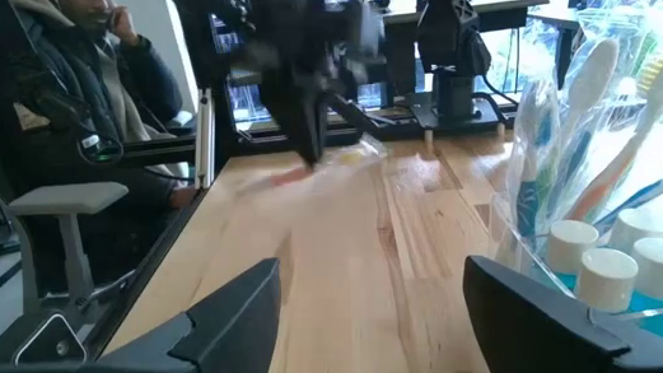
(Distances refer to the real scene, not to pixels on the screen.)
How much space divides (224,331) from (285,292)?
27.3 cm

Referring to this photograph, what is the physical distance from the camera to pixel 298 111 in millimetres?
358

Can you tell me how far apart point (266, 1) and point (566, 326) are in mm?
339

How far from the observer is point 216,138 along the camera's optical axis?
61.2 cm

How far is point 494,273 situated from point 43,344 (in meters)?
0.268

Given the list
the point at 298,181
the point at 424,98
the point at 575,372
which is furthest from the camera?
the point at 424,98

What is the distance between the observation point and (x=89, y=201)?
0.797 metres

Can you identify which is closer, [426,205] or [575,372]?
[575,372]

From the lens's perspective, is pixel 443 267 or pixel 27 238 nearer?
pixel 443 267

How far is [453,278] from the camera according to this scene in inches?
12.66

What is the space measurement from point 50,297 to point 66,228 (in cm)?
24.9

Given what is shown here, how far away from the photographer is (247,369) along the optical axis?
77 millimetres

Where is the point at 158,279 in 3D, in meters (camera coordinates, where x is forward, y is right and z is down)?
(0.364, -0.153, 0.082)

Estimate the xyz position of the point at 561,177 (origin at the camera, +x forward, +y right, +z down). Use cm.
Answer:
(20.9, 11.8, -0.5)

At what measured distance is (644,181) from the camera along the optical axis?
210 mm

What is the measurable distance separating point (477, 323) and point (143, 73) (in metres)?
1.363

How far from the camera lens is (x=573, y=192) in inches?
8.37

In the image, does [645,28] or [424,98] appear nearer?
[645,28]

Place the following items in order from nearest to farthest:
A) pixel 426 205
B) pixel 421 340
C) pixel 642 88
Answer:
pixel 642 88
pixel 421 340
pixel 426 205

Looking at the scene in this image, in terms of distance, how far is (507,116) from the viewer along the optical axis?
0.597 meters

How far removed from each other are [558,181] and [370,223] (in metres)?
0.221

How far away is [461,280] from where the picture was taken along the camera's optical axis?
319 millimetres

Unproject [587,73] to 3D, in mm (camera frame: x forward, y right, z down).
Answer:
(187, 118, -52)
